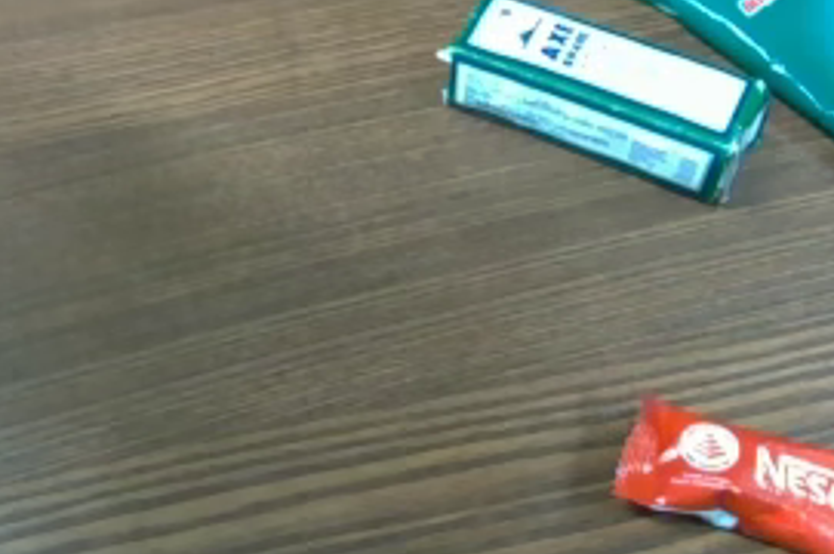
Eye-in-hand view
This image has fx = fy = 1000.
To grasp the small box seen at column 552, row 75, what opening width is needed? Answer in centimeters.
3.6cm
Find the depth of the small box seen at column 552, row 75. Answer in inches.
11.9in
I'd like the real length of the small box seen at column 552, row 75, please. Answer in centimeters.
9.3cm
